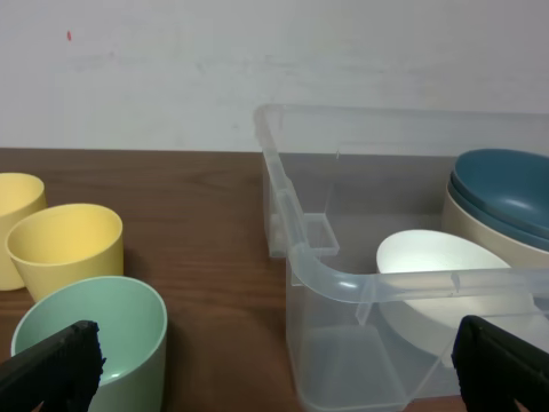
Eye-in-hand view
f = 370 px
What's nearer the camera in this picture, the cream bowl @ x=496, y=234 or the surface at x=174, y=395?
Closer: the surface at x=174, y=395

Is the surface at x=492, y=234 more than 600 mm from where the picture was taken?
no

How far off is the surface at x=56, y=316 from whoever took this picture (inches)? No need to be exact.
Around 9 in.

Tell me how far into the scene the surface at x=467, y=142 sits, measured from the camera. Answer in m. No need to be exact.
It's 0.42 m away.

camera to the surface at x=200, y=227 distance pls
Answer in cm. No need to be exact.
It's 42 cm away.

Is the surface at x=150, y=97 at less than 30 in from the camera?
yes

